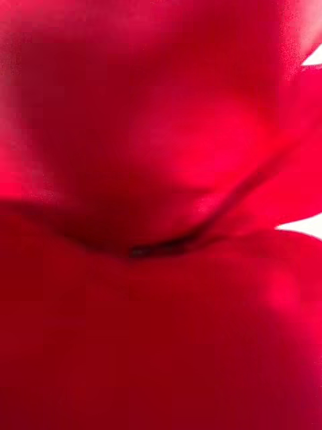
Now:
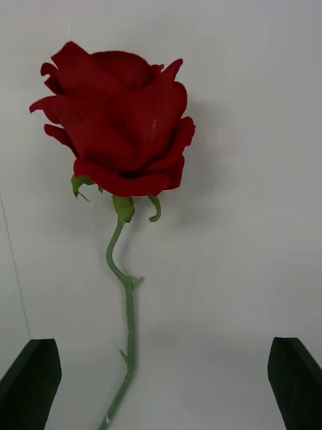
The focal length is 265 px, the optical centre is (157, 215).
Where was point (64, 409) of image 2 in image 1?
out of view
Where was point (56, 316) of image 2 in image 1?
out of view
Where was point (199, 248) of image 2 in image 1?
out of view
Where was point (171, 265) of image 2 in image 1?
out of view
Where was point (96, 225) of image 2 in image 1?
out of view
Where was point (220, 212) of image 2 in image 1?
out of view
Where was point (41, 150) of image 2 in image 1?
out of view
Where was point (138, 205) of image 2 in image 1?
out of view
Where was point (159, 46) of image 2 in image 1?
out of view
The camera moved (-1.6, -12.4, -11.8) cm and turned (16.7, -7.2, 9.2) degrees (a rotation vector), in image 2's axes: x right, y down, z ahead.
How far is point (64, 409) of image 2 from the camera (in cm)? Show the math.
Match in image 1: out of view, so can't triangulate
Depth by eye ≈ 21.4 cm
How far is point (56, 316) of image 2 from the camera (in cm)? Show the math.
Match in image 1: out of view, so can't triangulate
Depth by eye ≈ 20.5 cm
